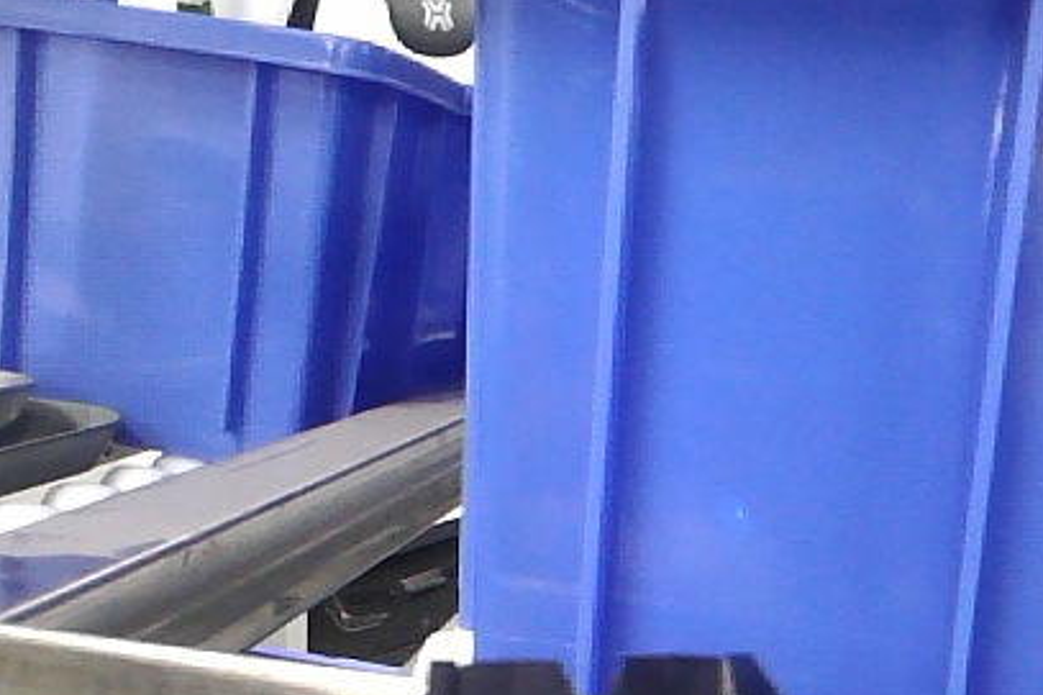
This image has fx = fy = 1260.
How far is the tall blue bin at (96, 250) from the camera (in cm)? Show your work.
Actual span ≈ 15.4 cm
Opposite edges: (76, 397), (129, 11)
Apparent span = √((129 - 76)² + (397 - 11)²) = 390 px
Distance = focal length × actual span / apparent span = 1260 × 15.4 / 390 = 49.8 cm
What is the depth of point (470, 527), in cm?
24.7
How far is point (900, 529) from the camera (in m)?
0.223
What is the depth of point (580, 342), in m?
0.230
